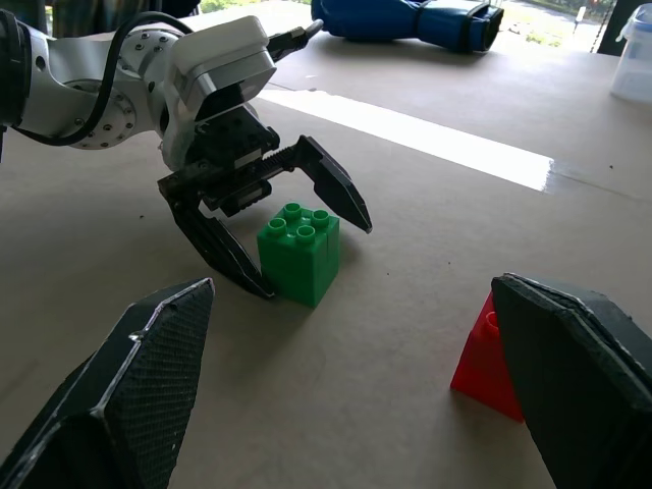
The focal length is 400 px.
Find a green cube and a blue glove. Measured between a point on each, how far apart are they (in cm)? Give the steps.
Green cube: at (300, 239), depth ≈ 18.8 cm
Blue glove: at (463, 25), depth ≈ 53.7 cm
Gap across the image ≈ 35.6 cm
Depth gap = 53.7 - 18.8 = 34.9 cm
Distance = √(gap across the image² + depth gap²) = √(35.6² + 34.9²) = 49.9 cm
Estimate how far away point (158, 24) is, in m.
0.297
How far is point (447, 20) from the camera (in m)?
0.546
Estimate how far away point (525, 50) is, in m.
0.577
